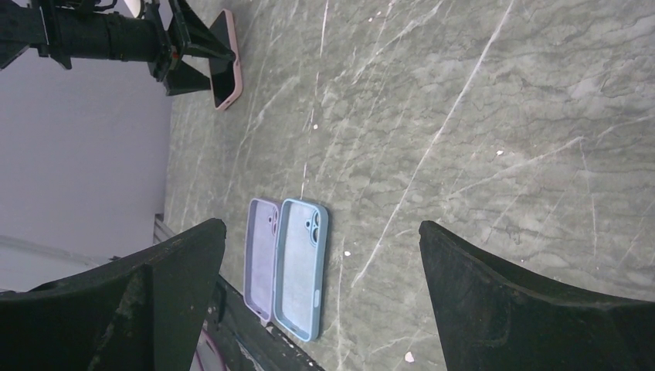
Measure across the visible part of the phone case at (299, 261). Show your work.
Actual span ≈ 15.4 cm
Endpoints: (293, 334), (305, 202)
Span in pixels = √((305 − 293)² + (334 − 202)²) = 133 px
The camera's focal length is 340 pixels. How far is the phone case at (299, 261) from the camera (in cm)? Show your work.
Distance from the camera = focal length × actual span / span in pixels = 340 × 15.4 / 133 = 39.4 cm
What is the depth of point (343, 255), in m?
0.34
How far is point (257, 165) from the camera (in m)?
0.47
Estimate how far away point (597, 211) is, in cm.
19.0
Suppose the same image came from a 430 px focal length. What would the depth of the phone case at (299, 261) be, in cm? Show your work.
Distance from the camera = focal length × actual span / span in pixels = 430 × 15.4 / 133 = 49.8 cm
